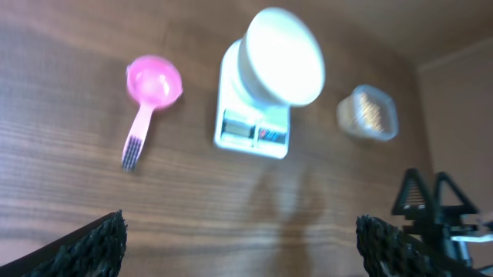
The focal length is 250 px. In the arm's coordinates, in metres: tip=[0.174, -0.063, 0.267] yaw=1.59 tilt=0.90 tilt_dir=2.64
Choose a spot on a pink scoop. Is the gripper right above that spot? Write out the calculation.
Pink scoop: at (155, 88)
Going straight down, the gripper lands at: (131, 216)
Offset right in the picture ≈ 0.008 m
Offset up in the picture ≈ 0.183 m
Picture right, in the arm's axes = (cos(yaw), sin(yaw)) = (cos(1.59), sin(1.59)) = (-0.019, 1.000)
Picture up, in the arm's axes = (-sin(yaw), cos(yaw)) = (-1.000, -0.019)
Move = offset right × picture right + offset up × picture up = 0.008 × (-0.019, 1.000) + 0.183 × (-1.000, -0.019) = (-0.183, 0.005) m
Goal = tip + move = (0.174, -0.063) + (-0.183, 0.005) = (-0.009, -0.058) m
Length of the move = √((-0.183)² + 0.005²) = 0.183 m
Lined up (within 0.02 m)? 0.183 ≥ 0.02, so no
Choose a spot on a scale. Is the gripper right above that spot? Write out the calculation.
Scale: at (266, 85)
Going straight down, the gripper lands at: (131, 216)
Offset right in the picture ≈ 0.147 m
Offset up in the picture ≈ 0.186 m
Picture right, in the arm's axes = (cos(yaw), sin(yaw)) = (cos(1.59), sin(1.59)) = (-0.019, 1.000)
Picture up, in the arm's axes = (-sin(yaw), cos(yaw)) = (-1.000, -0.019)
Move = offset right × picture right + offset up × picture up = 0.147 × (-0.019, 1.000) + 0.186 × (-1.000, -0.019) = (-0.189, 0.143) m
Goal = tip + move = (0.174, -0.063) + (-0.189, 0.143) = (-0.015, 0.080) m
Length of the move = √((-0.189)² + 0.143²) = 0.237 m
Lined up (within 0.02 m)? 0.237 ≥ 0.02, so no
